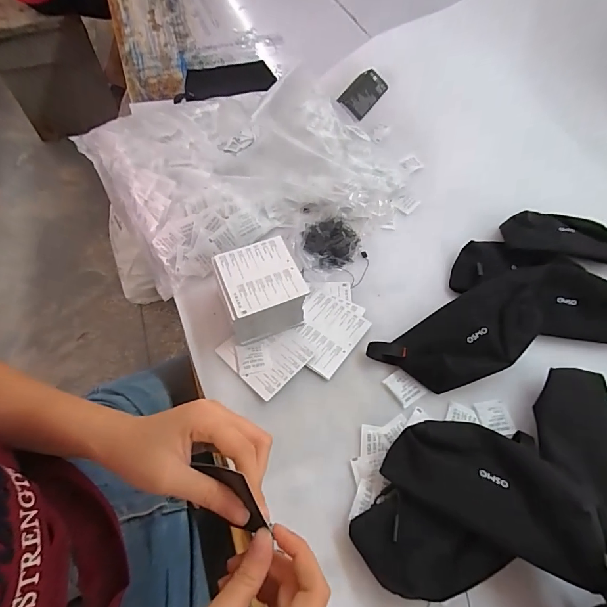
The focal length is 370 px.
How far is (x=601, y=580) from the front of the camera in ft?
1.00

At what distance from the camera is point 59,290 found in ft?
4.73

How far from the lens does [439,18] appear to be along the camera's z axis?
2.628ft

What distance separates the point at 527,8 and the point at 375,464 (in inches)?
37.32

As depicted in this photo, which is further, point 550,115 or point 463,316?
point 550,115

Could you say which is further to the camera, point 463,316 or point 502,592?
point 463,316

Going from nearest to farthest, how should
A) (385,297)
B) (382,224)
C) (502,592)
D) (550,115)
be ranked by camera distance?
(502,592) → (385,297) → (382,224) → (550,115)

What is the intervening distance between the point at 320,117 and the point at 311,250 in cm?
31.3

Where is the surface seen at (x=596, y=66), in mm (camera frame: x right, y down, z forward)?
(624, -505, 782)

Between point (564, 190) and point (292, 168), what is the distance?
0.85 m

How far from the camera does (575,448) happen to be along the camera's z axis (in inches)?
15.95

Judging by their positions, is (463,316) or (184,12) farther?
(184,12)

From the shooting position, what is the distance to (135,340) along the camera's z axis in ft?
4.25

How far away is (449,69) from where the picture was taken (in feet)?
2.94

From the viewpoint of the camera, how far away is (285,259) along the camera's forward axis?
0.47m

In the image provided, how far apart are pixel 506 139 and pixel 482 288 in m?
0.76

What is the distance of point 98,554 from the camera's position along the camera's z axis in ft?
0.97

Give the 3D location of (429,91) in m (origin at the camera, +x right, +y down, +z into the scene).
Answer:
(0.321, -0.540, 0.941)

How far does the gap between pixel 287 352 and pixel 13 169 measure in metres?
2.12

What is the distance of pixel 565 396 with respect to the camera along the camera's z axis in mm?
434

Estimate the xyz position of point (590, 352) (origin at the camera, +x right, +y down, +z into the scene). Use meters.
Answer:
(0.386, 0.065, 0.496)

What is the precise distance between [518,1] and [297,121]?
541mm

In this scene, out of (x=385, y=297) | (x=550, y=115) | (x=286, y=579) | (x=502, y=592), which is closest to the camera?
(x=286, y=579)
